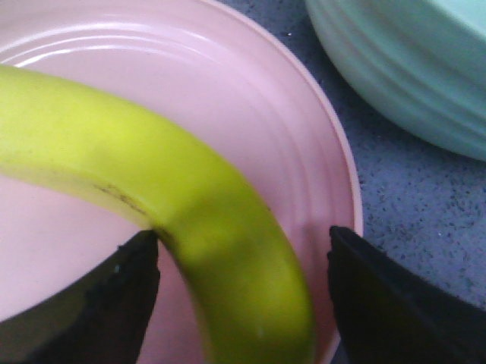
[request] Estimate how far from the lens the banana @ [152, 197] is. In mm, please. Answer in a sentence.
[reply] As far as I can tell, the banana @ [152, 197] is 113 millimetres from the camera.
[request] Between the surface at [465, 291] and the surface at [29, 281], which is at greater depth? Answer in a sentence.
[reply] From the camera's viewpoint, the farther of the surface at [465, 291] and the surface at [29, 281] is the surface at [465, 291].
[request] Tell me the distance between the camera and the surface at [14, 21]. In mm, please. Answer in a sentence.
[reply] In camera coordinates, the surface at [14, 21] has a depth of 159 millimetres.
